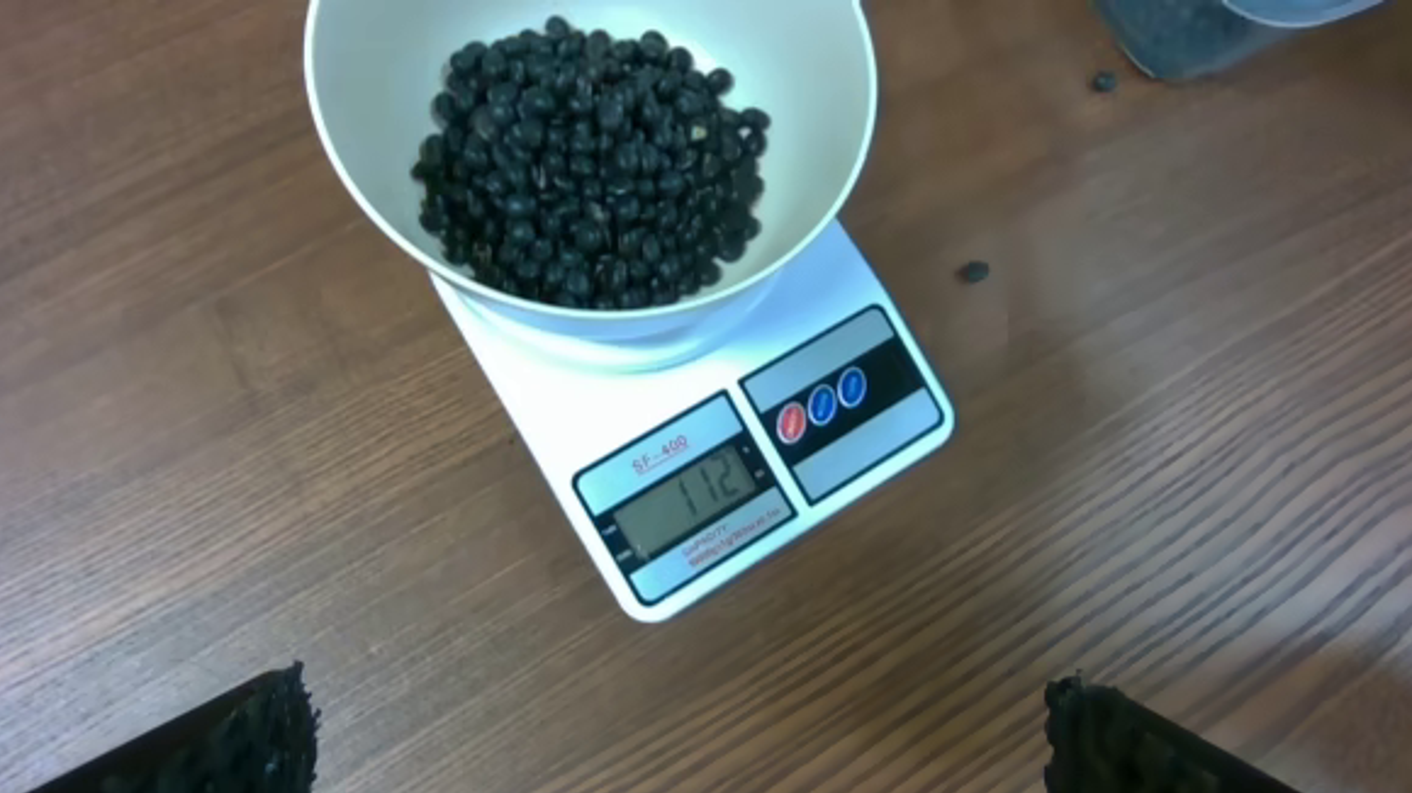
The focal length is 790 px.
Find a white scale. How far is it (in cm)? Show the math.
Position in the image: (709, 441)
Opposite edges: (539, 458), (867, 268)
Apparent size = sqrt((867 - 539)^2 + (458 - 268)^2) = 379 px
Physical size ≈ 14.9 cm
Depth = focal length * physical size / apparent size = 790 * 14.9 / 379 = 31.1 cm
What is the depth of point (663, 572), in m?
0.29
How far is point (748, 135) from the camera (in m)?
0.29
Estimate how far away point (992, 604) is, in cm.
31.9
